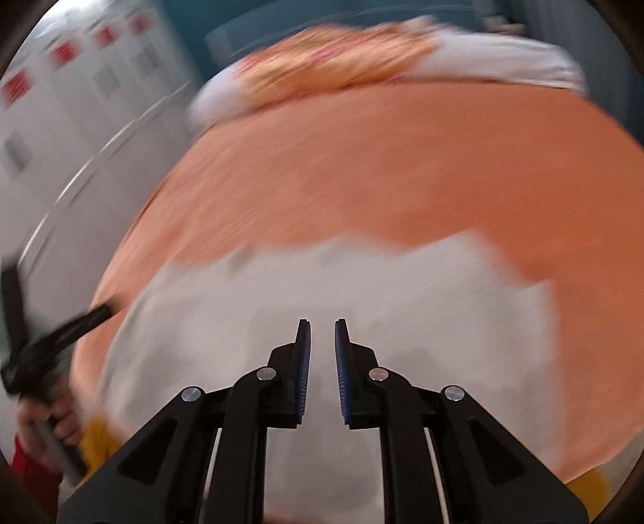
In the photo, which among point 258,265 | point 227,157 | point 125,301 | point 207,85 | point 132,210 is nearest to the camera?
point 258,265

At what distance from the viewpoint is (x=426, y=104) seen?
1.532 feet

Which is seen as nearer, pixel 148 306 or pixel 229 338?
pixel 229 338

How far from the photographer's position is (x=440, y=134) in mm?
372

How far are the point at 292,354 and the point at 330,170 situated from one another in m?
0.356

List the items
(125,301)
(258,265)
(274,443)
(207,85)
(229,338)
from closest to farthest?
(274,443) < (229,338) < (258,265) < (125,301) < (207,85)

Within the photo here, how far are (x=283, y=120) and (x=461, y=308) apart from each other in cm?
70.6

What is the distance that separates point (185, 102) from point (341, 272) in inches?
80.71

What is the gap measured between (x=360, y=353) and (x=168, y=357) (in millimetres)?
290

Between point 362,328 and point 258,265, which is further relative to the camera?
point 258,265

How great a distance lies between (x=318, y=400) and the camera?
0.618 feet

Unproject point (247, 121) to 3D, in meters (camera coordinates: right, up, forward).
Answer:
(-0.284, 0.540, 0.812)

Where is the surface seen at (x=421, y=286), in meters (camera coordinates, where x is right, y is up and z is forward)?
(0.094, -0.023, 0.220)

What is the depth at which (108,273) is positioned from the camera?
0.495m

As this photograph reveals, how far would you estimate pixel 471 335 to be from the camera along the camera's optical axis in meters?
0.171

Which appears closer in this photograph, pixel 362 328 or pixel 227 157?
pixel 362 328

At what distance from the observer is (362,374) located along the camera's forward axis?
8.2cm

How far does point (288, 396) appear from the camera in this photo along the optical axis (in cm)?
7.3

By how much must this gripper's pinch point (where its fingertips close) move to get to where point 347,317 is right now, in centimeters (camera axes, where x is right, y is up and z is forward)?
(2.4, -1.5, 9.9)

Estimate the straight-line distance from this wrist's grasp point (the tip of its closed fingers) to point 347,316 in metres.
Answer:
0.103

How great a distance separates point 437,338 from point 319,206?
238 mm

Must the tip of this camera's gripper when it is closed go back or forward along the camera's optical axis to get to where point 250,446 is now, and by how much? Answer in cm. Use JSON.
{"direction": "back", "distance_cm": 8.1}

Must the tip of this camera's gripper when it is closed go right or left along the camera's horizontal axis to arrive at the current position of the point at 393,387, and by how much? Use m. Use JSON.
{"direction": "right", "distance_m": 0.022}

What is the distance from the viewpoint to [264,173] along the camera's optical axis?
0.469 metres

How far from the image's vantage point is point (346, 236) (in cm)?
29.4

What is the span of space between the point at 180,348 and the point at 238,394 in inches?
10.41

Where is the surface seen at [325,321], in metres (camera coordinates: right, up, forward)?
(0.004, -0.057, 0.233)
